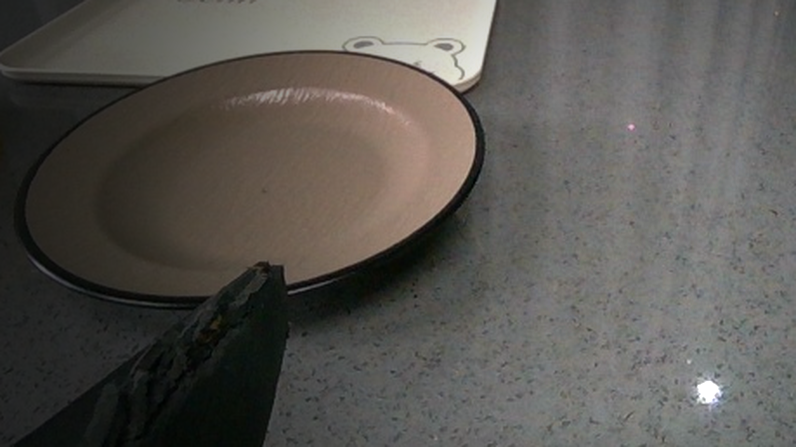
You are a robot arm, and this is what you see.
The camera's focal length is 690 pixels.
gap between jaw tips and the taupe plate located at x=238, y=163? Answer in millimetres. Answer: 327
